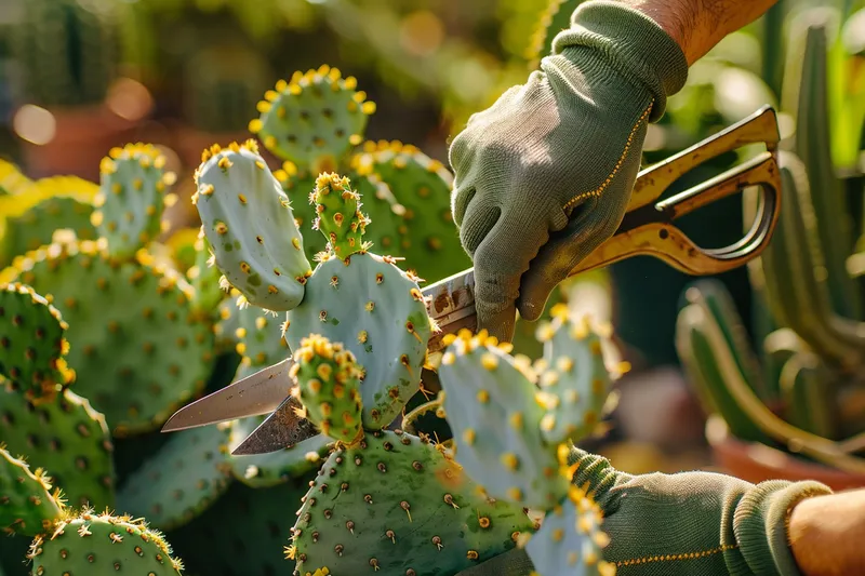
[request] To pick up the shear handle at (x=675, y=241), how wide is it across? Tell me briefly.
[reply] It measures about 0.045 m.
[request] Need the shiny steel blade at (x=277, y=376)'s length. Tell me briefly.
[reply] close to 0.162 m
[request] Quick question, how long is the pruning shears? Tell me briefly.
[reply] Roughly 0.344 m at its longest.
